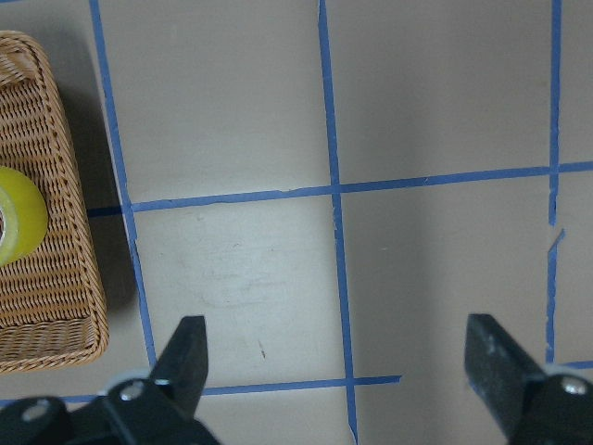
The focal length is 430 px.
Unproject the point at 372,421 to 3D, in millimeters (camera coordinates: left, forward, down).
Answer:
(-85, 535, 248)

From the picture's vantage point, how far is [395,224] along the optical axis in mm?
488

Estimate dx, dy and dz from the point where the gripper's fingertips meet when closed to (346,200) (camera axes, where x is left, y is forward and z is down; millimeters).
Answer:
(-37, 325, -61)

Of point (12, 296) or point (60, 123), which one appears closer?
point (60, 123)

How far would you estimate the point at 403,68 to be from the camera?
1.497 ft

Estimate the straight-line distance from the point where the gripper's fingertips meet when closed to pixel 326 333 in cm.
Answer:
36.9

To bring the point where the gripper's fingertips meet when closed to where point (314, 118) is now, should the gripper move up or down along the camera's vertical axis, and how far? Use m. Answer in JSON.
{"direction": "up", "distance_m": 0.150}

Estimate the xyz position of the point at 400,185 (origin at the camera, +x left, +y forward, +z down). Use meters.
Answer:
(-0.107, 0.480, -0.039)

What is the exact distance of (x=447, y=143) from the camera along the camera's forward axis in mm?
470

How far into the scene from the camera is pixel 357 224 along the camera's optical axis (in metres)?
0.489

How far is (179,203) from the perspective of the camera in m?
0.490

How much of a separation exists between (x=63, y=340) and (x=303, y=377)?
0.280 metres

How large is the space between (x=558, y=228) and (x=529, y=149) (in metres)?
0.096

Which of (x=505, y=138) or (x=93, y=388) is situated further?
(x=93, y=388)

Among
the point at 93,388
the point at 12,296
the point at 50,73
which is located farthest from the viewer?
the point at 93,388

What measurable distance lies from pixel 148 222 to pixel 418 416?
40.0 cm

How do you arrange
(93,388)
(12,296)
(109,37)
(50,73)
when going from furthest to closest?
1. (93,388)
2. (12,296)
3. (109,37)
4. (50,73)

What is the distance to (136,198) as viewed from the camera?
0.491 m

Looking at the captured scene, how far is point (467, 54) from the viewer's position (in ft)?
1.482

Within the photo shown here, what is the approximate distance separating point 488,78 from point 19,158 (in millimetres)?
514

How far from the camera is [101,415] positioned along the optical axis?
0.094 metres

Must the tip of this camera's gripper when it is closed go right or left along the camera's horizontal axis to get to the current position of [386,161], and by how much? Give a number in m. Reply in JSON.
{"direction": "right", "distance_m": 0.080}

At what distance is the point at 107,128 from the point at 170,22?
0.433 ft

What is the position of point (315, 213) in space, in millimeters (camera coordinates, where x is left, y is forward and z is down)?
(-13, 488, -8)

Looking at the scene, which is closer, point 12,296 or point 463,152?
point 463,152

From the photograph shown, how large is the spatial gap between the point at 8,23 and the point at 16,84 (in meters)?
0.066

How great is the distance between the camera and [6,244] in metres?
0.440
